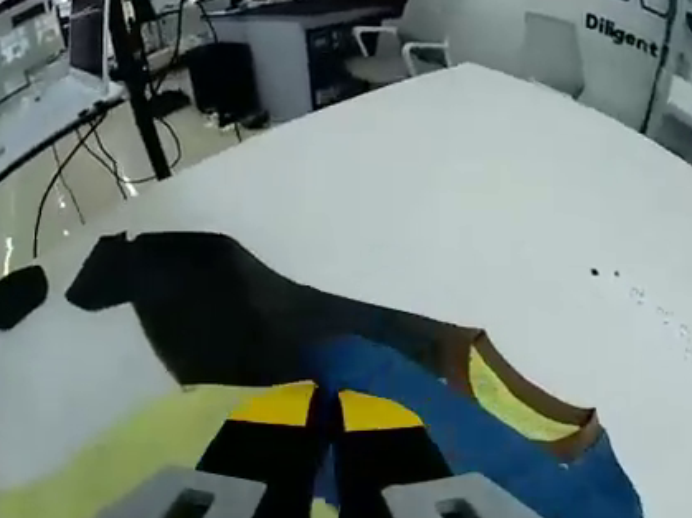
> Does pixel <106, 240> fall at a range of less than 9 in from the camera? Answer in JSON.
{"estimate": false}
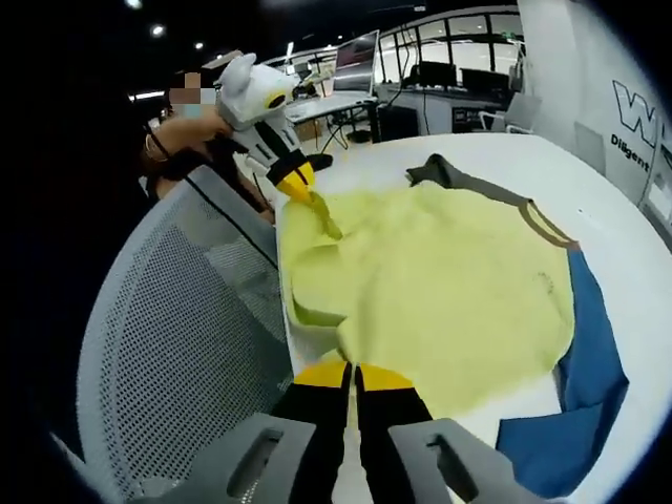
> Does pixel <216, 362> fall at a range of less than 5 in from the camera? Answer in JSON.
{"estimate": false}
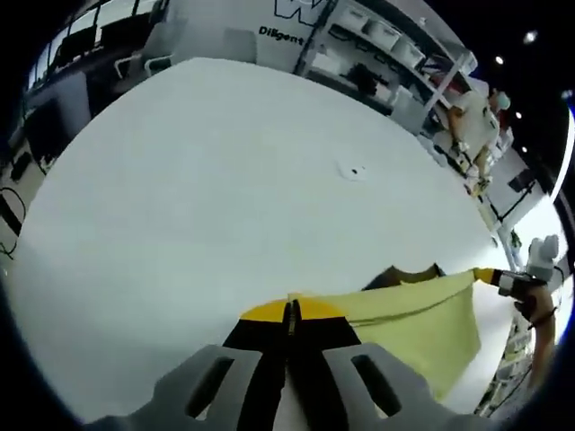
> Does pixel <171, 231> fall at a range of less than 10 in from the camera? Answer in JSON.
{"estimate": true}
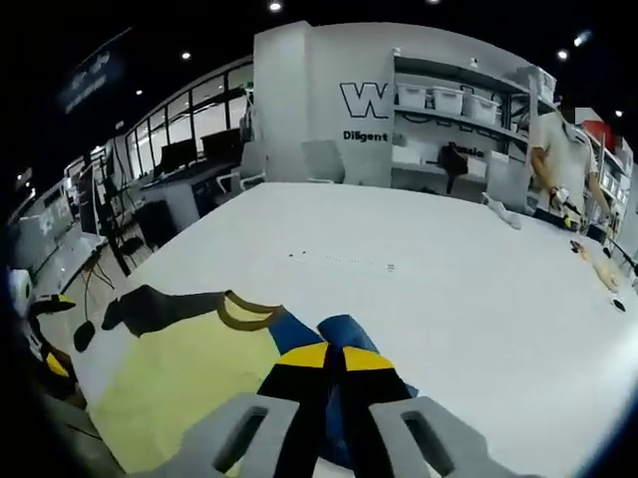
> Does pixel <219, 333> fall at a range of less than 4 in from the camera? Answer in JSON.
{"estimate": false}
